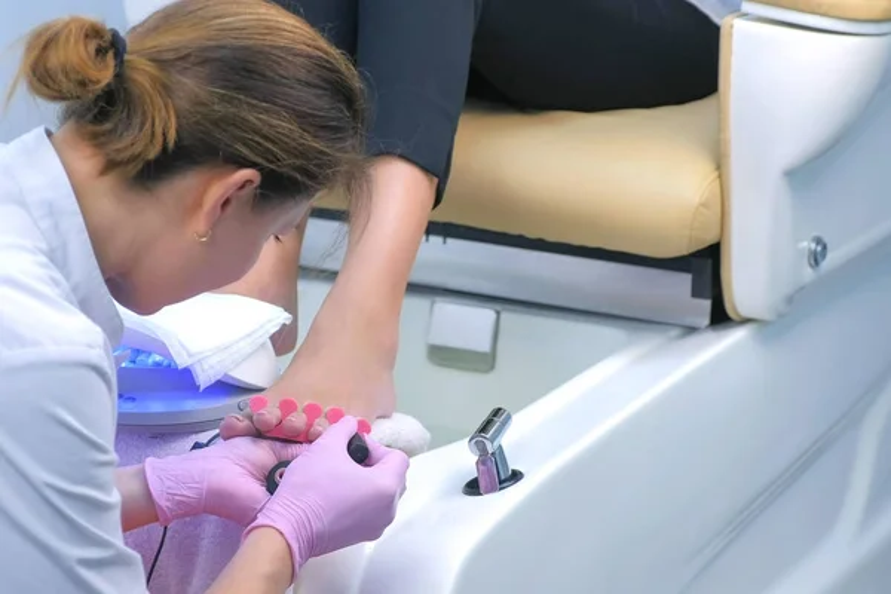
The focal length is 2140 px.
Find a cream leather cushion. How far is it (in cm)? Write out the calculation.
Pixel: (590, 177)
Edge pixels: (320, 204), (717, 180)
Apparent size = √((717 - 320)² + (204 - 180)²) = 398 px
Real size ≈ 46.3 cm
Distance = focal length × real size / apparent size = 2140 × 46.3 / 398 = 248.9 cm
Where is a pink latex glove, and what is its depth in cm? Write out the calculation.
Pixel: (334, 495)
Edge pixels: (245, 535), (401, 452)
Apparent size = √((401 - 245)² + (535 - 452)²) = 177 px
Real size ≈ 15.7 cm
Distance = focal length × real size / apparent size = 2140 × 15.7 / 177 = 189.8 cm
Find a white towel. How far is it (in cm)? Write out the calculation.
Pixel: (205, 333)
Edge pixels: (122, 340), (290, 321)
Apparent size = √((290 - 122)² + (340 - 321)²) = 169 px
Real size ≈ 17.0 cm
Distance = focal length × real size / apparent size = 2140 × 17.0 / 169 = 215.3 cm
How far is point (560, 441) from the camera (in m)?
2.133
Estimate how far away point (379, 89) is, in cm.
236.5
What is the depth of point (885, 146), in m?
2.620
